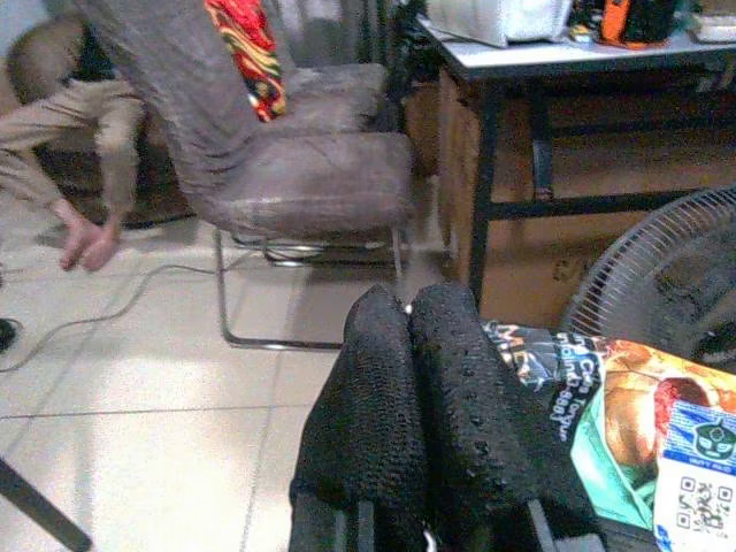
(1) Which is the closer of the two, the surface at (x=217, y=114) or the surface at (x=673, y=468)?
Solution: The surface at (x=673, y=468), it seems.
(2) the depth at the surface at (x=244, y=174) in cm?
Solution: The surface at (x=244, y=174) sits about 109.0 centimetres away.
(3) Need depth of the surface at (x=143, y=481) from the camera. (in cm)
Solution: 95.6 centimetres or so.
